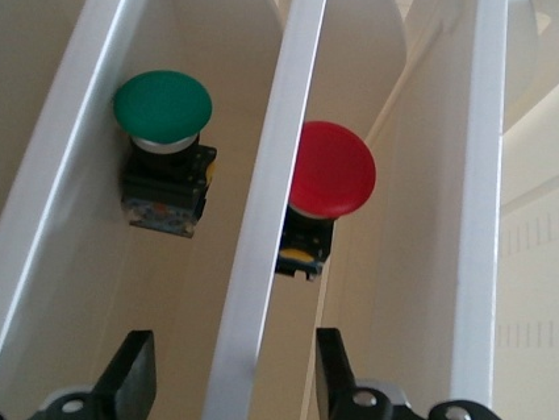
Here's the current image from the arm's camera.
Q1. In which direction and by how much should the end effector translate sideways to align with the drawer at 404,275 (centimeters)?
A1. Right 6.5 centimeters

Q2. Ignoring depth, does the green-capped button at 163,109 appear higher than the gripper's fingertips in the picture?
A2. Yes

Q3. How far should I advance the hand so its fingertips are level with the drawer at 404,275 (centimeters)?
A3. Around 4.1 centimeters

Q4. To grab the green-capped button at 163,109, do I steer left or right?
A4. Left

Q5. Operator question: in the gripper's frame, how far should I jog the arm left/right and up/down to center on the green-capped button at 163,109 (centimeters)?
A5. Left 3.1 centimeters, up 7.9 centimeters

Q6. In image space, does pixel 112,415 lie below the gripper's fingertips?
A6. Yes

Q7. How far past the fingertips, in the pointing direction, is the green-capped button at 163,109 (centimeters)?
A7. Around 4.4 centimeters

